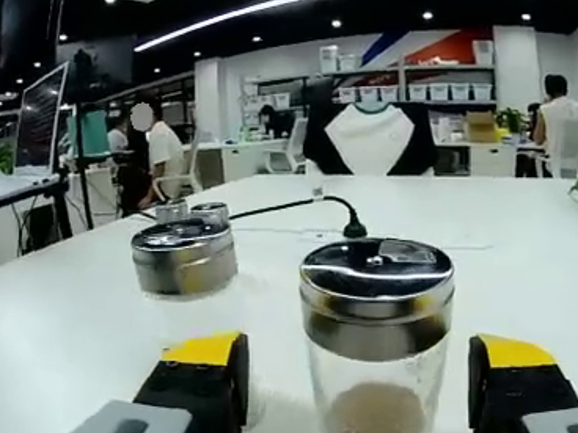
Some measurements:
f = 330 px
In this picture, how far from the camera is the point at (402, 352)? Answer in a sentence. -> The camera is 9.1 centimeters from the point at (402, 352).
what depth is the bottle at (374, 364) at
Tell me briefly. Don't guess: give not visible if it isn't shown. -> Close to 9.4 centimeters.
What's the z-distance of the point at (200, 385) from the camera? Tell me briefly. -> Roughly 7.6 centimeters from the viewpoint.
